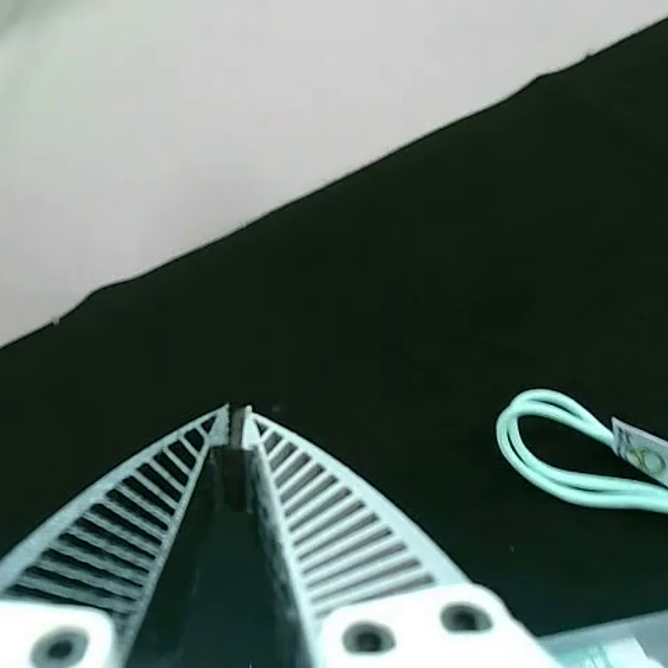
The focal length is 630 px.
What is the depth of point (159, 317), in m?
0.43
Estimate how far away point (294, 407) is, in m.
0.36
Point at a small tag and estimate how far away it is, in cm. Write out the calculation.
Pixel: (646, 452)
Edge pixels: (636, 466), (650, 434)
Apparent span = √((650 − 636)² + (466 − 434)²) = 35 px
True span ≈ 1.6 cm
Distance = focal length × true span / apparent span = 630 × 1.6 / 35 = 28.8 cm
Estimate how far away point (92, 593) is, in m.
0.09
